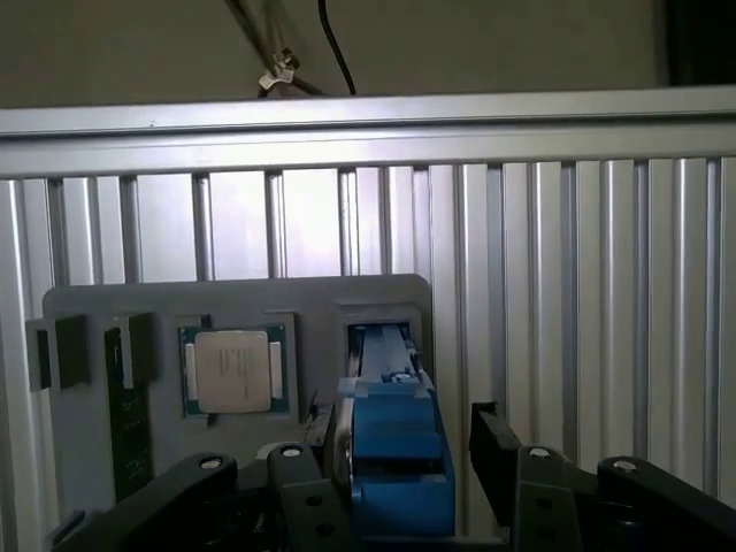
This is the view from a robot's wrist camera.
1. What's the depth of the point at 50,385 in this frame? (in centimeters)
around 22.0 cm
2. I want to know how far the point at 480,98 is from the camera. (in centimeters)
around 24.2 cm
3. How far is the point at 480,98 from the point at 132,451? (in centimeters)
around 25.5 cm
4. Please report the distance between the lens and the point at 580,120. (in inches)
around 9.6 in
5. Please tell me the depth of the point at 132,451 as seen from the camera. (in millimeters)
around 225 mm
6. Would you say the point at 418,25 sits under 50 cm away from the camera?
no
